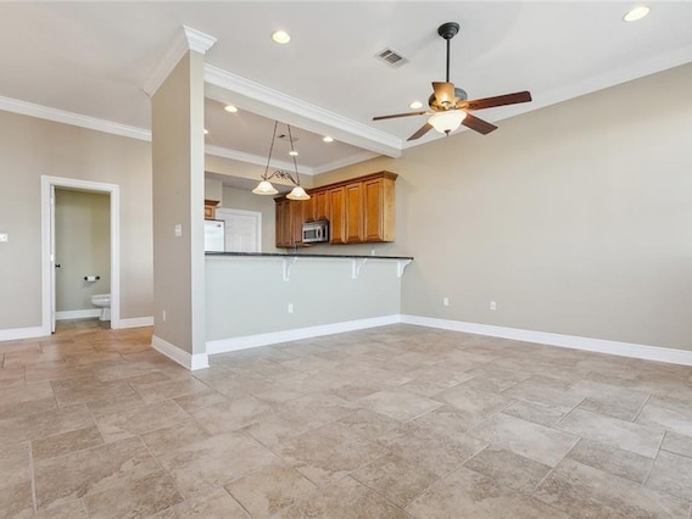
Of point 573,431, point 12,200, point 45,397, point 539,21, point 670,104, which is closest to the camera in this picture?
point 573,431

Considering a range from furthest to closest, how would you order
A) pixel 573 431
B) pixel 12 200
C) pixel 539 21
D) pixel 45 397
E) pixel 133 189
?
pixel 133 189, pixel 12 200, pixel 539 21, pixel 45 397, pixel 573 431

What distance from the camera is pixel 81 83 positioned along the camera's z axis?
3796 mm

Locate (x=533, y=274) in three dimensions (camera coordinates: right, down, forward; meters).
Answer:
(2.36, 0.19, 4.42)

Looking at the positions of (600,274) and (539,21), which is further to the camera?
(600,274)

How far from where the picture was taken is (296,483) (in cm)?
151

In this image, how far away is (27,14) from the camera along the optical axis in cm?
273

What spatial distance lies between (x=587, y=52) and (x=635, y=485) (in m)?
3.68

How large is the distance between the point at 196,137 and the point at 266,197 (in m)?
5.11

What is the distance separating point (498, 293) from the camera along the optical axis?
4715 millimetres

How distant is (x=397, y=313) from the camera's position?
5833 millimetres

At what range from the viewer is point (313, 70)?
11.9 ft

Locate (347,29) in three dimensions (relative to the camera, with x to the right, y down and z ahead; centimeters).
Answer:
(1, -199, 299)

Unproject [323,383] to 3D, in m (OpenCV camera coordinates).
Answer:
(-0.19, 1.00, 2.80)

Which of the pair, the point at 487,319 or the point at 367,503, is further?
the point at 487,319

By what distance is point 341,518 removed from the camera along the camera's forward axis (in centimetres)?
130

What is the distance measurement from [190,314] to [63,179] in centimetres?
322

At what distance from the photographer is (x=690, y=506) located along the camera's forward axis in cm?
142

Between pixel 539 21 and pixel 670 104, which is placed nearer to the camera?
pixel 539 21

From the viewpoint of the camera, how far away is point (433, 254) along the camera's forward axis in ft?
17.9

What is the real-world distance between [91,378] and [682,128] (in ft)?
19.2

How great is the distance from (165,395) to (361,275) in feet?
10.6

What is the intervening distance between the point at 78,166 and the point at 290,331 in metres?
3.74
